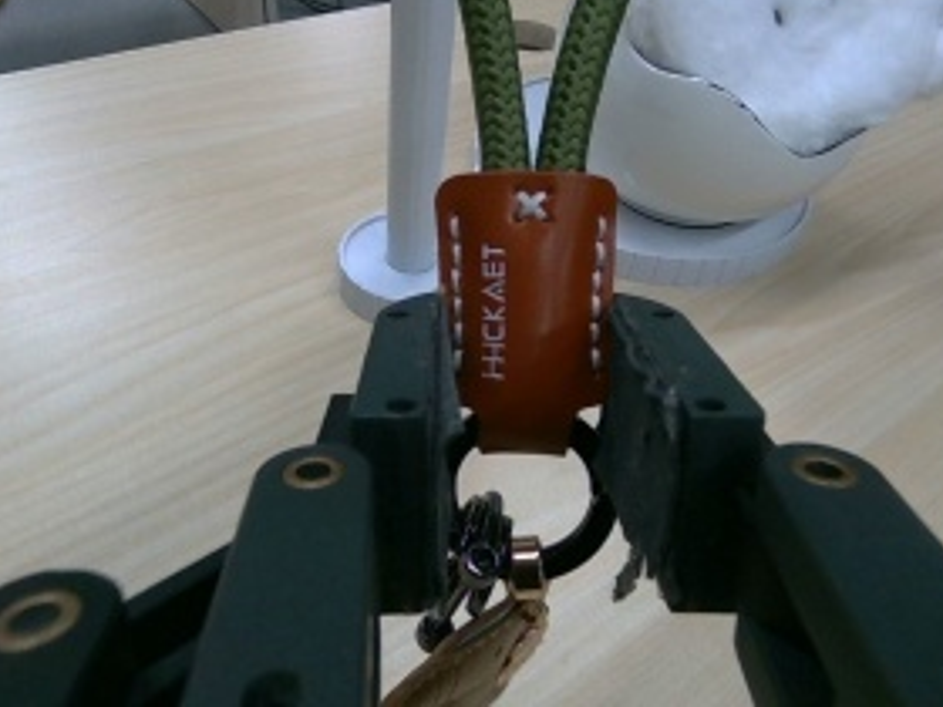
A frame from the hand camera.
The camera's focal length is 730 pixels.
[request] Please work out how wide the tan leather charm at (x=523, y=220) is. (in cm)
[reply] About 1.9 centimetres.
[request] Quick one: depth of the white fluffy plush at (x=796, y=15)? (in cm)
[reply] That's 27.9 centimetres.
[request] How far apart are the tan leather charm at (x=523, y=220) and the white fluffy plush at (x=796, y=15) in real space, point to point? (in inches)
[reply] Close to 9.8 inches.
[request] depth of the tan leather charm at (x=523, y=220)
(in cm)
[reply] The camera is 8.5 centimetres from the tan leather charm at (x=523, y=220).
